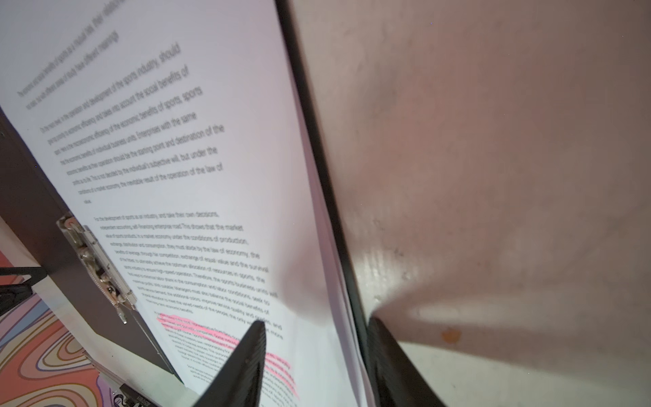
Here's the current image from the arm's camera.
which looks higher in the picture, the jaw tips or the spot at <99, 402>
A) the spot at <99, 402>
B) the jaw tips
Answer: B
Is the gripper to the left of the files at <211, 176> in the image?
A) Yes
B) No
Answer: B
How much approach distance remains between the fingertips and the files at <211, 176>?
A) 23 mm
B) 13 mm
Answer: A
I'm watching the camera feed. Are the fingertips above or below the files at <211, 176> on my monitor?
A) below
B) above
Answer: A
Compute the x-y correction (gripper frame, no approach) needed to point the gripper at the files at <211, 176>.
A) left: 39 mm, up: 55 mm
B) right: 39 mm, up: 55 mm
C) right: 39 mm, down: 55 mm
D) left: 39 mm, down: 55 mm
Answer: A
